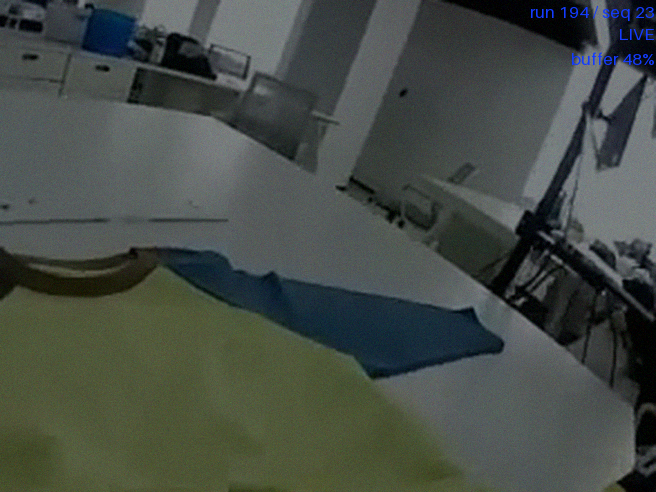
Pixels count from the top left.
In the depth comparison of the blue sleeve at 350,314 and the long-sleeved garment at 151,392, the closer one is the long-sleeved garment.
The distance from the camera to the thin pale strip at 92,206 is 43 cm.
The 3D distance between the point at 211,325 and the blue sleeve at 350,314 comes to 17 cm.
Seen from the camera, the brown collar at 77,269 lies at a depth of 32 cm.
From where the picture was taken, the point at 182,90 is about 279 cm away.
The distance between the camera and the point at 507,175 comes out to 457 cm.
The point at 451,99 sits 479 cm from the camera.
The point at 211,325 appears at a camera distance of 33 cm.
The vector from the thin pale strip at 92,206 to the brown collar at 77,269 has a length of 14 cm.
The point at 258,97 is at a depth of 297 cm.
